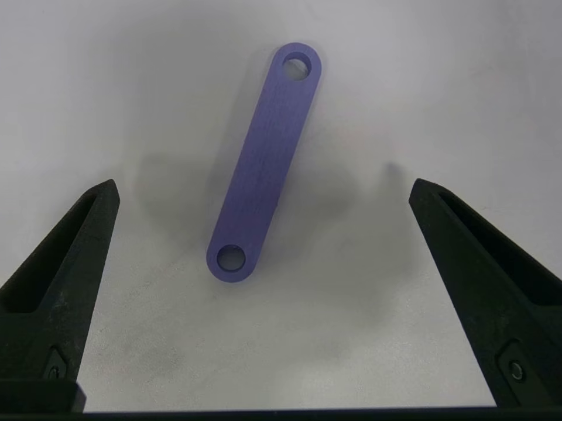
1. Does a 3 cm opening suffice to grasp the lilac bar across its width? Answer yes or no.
yes
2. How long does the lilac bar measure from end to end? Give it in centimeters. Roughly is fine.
About 9 cm, I think.
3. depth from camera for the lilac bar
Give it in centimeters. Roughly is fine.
Roughly 14 cm.
